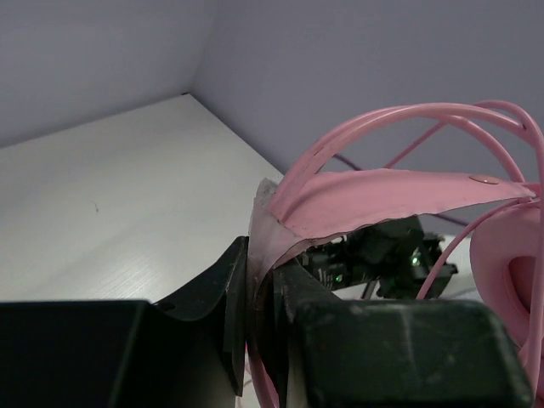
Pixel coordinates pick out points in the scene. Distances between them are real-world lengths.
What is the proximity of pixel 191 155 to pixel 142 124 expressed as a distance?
134mm

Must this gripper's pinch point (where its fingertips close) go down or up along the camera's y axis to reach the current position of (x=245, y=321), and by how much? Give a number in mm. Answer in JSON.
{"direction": "down", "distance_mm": 22}

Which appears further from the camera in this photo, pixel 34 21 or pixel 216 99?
pixel 216 99

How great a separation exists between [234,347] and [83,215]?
581 millimetres

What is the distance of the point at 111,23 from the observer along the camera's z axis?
59.1 cm

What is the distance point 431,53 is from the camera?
63.9 centimetres

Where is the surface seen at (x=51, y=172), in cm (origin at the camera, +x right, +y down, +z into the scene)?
(-40.2, -6.6, 59.3)

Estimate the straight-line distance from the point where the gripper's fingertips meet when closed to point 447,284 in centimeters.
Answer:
33.1

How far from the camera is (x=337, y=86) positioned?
2.472 ft

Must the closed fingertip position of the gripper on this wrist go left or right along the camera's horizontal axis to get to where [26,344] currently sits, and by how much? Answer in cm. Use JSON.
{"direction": "left", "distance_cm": 1.8}

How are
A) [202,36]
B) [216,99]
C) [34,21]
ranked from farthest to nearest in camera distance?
[216,99] > [202,36] > [34,21]

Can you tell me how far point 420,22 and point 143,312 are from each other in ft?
2.453

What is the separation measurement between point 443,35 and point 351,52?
0.177m

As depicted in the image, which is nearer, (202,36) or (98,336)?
(98,336)

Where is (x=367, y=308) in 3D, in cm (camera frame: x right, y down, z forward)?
(0.9, 1.0, 3.4)

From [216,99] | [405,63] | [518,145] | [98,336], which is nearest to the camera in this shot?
[98,336]

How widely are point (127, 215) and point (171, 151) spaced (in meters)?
0.215

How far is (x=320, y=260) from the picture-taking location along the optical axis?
0.369m

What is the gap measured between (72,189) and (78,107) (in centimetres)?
18.8

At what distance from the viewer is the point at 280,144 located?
2.948ft

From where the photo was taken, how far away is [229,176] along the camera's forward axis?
2.661ft

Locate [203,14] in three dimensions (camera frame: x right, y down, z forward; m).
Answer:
(-0.166, -0.455, 0.771)

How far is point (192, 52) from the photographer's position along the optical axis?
840 mm

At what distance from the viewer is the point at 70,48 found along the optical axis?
0.560m

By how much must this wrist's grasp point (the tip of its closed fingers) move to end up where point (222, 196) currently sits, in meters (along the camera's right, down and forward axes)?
(-0.113, -0.043, 0.609)

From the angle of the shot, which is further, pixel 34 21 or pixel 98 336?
pixel 34 21

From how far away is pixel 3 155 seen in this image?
22.42 inches
